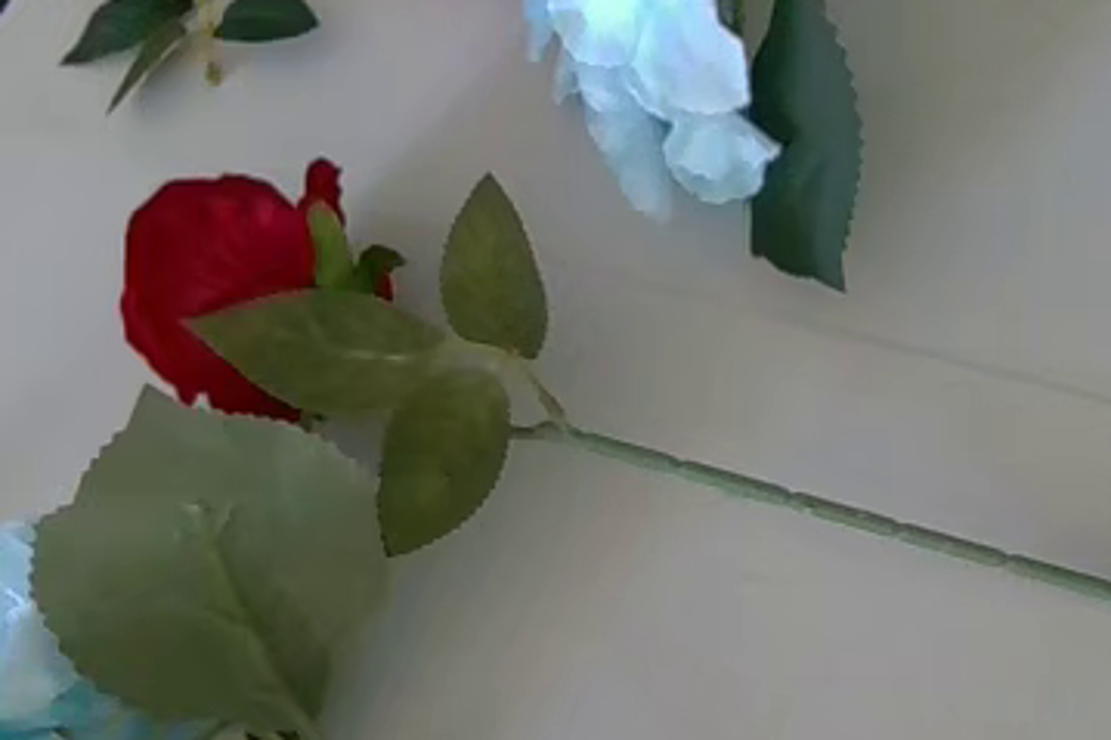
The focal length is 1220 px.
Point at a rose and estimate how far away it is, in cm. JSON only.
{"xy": [187, 249], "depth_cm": 36.1}
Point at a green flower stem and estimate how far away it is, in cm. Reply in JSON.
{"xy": [540, 435], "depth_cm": 39.9}
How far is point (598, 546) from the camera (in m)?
0.384
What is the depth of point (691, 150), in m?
0.361
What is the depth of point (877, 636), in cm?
35.9
